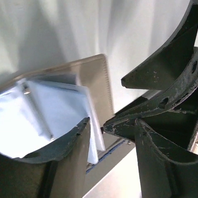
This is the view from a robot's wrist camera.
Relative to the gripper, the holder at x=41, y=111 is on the left.
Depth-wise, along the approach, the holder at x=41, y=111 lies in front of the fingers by 2.9 centimeters.
